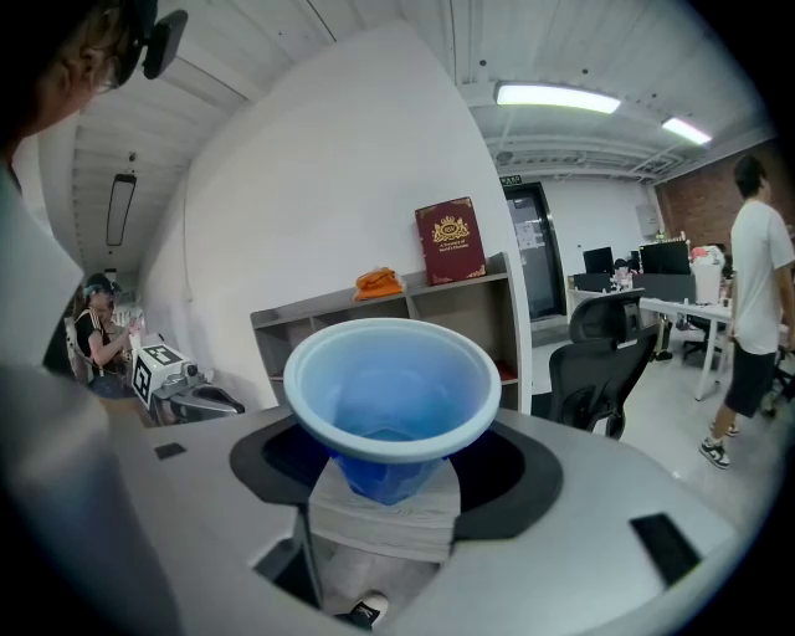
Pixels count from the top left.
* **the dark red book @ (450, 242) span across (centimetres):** 15.8
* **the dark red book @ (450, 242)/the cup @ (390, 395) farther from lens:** dark red book
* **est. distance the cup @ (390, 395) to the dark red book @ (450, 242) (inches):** 18.5
